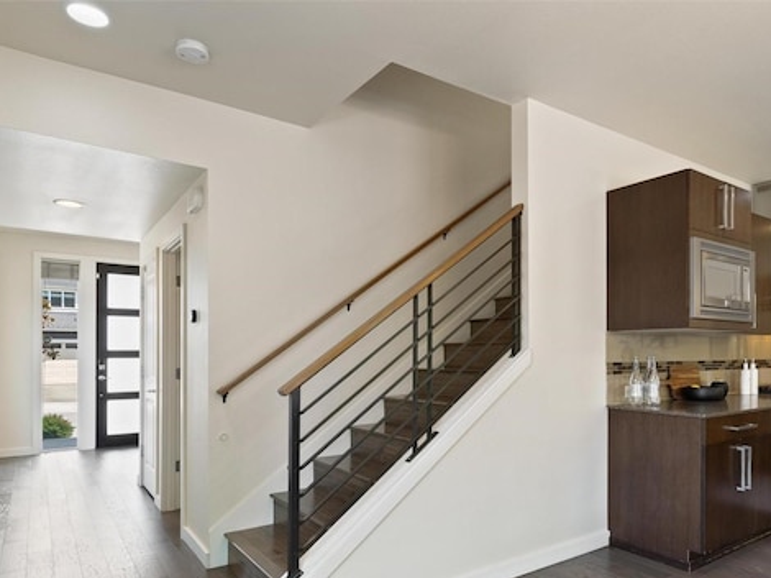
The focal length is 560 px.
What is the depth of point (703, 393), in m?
3.783
